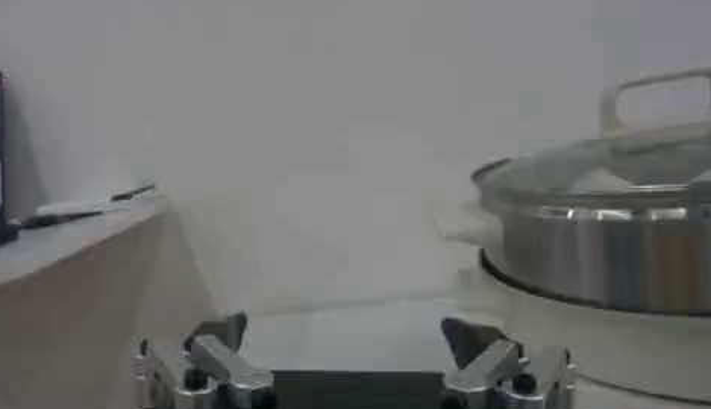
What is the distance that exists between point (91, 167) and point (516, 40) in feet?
1.21

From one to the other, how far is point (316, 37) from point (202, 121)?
0.12m

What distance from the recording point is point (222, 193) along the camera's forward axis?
1.365 ft

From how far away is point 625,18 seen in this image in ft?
1.35

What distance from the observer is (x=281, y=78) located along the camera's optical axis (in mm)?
410

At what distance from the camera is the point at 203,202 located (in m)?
0.42

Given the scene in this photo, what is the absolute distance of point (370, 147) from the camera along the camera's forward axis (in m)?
0.42

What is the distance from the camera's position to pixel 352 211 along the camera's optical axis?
42.1 centimetres

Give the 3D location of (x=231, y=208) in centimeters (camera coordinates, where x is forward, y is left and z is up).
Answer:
(41.7, 10.5, -0.3)

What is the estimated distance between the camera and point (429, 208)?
42.3 cm

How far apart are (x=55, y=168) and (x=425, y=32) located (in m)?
0.33

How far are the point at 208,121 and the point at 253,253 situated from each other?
11.7 centimetres

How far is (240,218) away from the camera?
1.373ft

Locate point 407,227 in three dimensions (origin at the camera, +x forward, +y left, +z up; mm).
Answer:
(424, -42, -20)

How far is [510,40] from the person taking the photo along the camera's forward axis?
1.348 ft

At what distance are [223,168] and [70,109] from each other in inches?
5.49

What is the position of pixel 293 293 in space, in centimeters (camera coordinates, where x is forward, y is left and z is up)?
(42.6, 5.4, -7.6)

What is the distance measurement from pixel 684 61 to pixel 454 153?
0.20 metres
